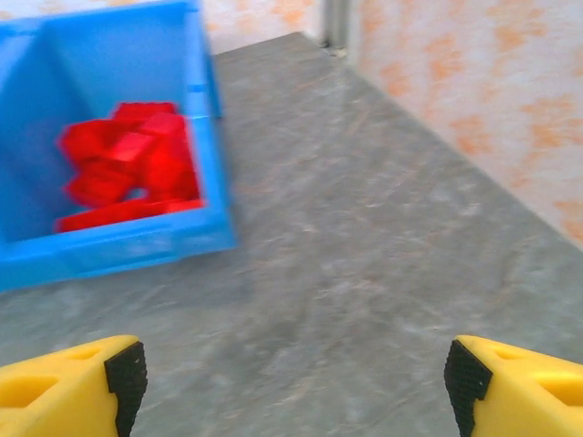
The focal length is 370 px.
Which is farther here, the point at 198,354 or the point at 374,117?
the point at 374,117

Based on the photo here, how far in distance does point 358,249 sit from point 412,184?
0.087 m

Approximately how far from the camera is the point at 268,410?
216 millimetres

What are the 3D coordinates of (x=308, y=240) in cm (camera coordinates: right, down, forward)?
(1.3, 1.7, 29.3)

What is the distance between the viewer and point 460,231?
289 millimetres

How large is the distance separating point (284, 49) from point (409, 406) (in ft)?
1.495

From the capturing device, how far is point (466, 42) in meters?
0.363

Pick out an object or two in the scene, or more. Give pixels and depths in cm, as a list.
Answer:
- bin [111, 254]: 24.6 cm
- red legos [129, 175]: 31.7 cm

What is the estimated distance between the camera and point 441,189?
31.9 cm

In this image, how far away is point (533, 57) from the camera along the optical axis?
0.306 m

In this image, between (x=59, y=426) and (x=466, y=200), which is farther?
(x=466, y=200)

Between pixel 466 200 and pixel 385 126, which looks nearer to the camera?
pixel 466 200

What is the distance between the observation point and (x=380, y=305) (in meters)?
0.254

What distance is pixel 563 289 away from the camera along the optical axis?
25.2 cm

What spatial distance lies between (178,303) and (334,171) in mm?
177

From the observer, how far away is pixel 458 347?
0.087 meters

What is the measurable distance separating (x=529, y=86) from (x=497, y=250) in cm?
15.7

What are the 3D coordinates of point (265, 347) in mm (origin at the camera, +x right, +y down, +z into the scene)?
(-17, 84, 240)
